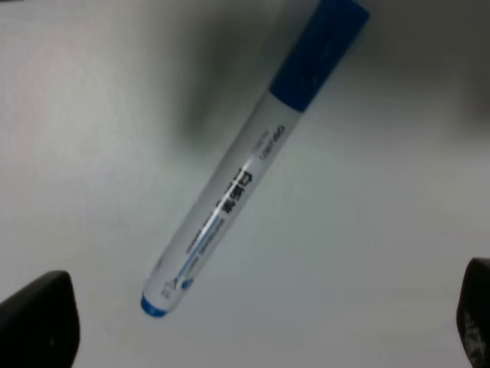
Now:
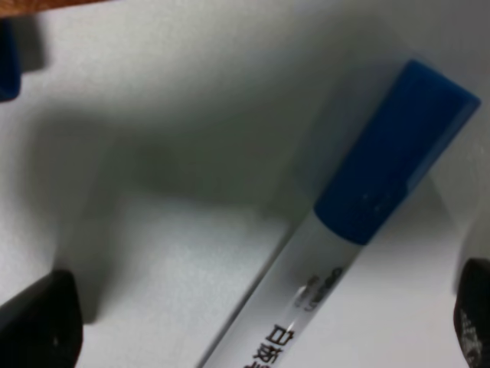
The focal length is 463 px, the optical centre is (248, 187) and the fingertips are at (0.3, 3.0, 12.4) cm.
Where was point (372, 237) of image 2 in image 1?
[308, 106]
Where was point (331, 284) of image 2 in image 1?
[277, 138]
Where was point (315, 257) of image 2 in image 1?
[268, 118]
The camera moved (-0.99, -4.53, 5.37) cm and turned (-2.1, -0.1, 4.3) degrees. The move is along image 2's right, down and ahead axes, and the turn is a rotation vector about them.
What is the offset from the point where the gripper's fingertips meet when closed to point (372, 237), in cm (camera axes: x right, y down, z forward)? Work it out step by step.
In image 1: (308, 106)
Lens distortion: small
With the camera's turn undone = (308, 106) rotated by (2.1, 0.1, -4.3) degrees = (302, 84)
Disparity in y = 84 - 237 = -153 px
Pixels from centre = 84 - 187 = -103 px
Depth = (focal length * move down - pixels from centre * move ahead) / disparity = (463 * (-4.53) - (-103) * 5.37) / (-153) = (-2097.39 - (-553.11)) / (-153) = -1544.28 / (-153) = 10.1 cm
Right of the camera = (x - centre x) * depth / focal length = (372 - 248) * 10.1 / 463 = 2.7 cm
Down from the camera = (y - centre y) * depth / focal length = (237 - 187) * 10.1 / 463 = 1.1 cm
From the fingertips = (right, down, depth) - fingertips = (2.7, 1.1, 10.1) - (0.3, 3.0, 12.4) = (2.4, -1.9, -2.3) cm
Between the fingers? no
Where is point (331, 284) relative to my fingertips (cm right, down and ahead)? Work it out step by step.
In image 1: (277, 138)
Lens distortion: small
With the camera's turn undone = (277, 138) rotated by (2.1, 0.1, -4.3) degrees = (274, 119)
Disparity in y = 119 - 284 = -165 px
Pixels from centre = 119 - 187 = -68 px
Depth = (focal length * move down - pixels from centre * move ahead) / disparity = (463 * (-4.53) - (-68) * 5.37) / (-165) = (-2097.39 - (-365.16)) / (-165) = -1732.23 / (-165) = 10.5 cm
Right of the camera = (x - centre x) * depth / focal length = (331 - 248) * 10.5 / 463 = 1.9 cm
Down from the camera = (y - centre y) * depth / focal length = (284 - 187) * 10.5 / 463 = 2.2 cm
From the fingertips = (right, down, depth) - fingertips = (1.9, 2.2, 10.5) - (0.3, 3.0, 12.4) = (1.6, -0.8, -1.9) cm
Between the fingers? maybe
